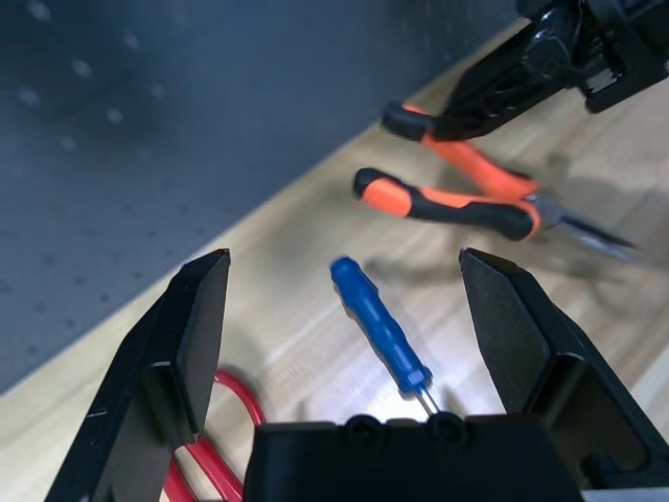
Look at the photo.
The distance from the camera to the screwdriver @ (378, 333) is 0.23m.
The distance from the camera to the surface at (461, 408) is 0.22m.
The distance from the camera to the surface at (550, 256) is 0.25m.
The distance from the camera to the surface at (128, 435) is 0.07m.
